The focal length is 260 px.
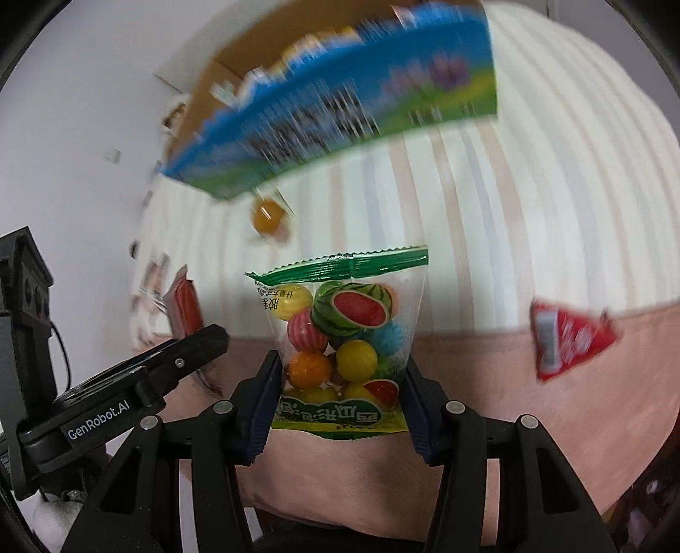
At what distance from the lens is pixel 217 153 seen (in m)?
0.226

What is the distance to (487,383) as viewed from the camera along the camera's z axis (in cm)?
16.4

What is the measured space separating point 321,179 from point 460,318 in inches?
7.17

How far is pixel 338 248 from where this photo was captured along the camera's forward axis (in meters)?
0.230

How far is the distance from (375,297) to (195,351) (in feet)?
0.480

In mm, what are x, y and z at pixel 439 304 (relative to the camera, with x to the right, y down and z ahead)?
(75, 12, 186)

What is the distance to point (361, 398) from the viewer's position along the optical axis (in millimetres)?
93

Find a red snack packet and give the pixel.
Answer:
(568, 338)

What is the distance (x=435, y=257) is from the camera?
0.621 feet

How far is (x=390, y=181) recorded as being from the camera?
0.211 m

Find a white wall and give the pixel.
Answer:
(85,128)

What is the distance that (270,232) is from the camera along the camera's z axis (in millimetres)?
268

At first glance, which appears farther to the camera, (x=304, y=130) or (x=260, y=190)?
(x=260, y=190)

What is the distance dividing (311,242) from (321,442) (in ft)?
0.643

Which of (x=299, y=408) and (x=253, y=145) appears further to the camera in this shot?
(x=253, y=145)

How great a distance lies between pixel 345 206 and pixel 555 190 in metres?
0.184

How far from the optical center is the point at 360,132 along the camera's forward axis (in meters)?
0.217

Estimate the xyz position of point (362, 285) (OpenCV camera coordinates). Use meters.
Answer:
(0.008, -0.001, 0.088)

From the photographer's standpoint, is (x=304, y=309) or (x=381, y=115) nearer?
(x=304, y=309)
